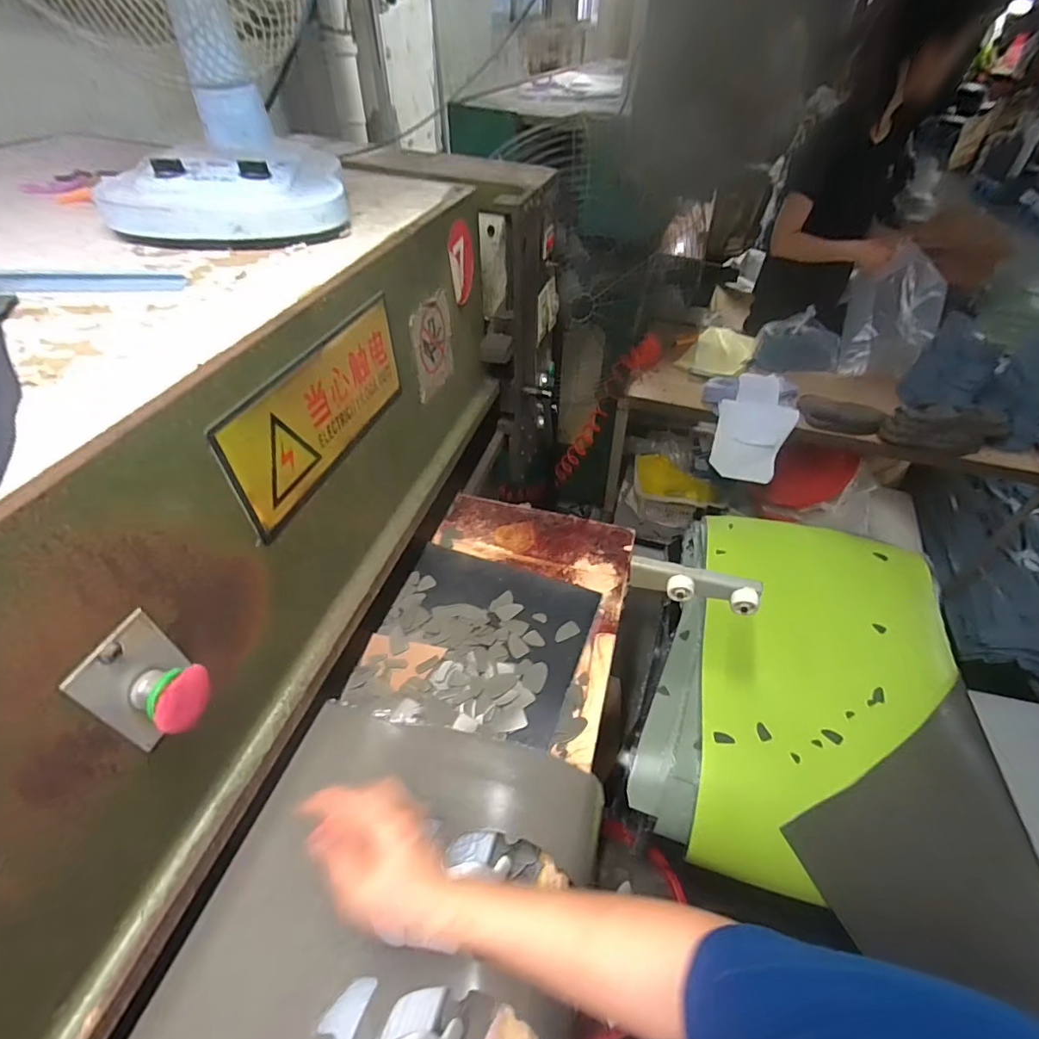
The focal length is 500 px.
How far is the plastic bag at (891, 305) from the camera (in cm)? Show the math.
Edge pixels: (903, 247), (903, 376)
Physical size ≈ 36.2 cm
Apparent size = 376 - 247 = 129 px
Distance from the camera = focal length * physical size / apparent size = 500 * 36.2 / 129 = 140.3 cm
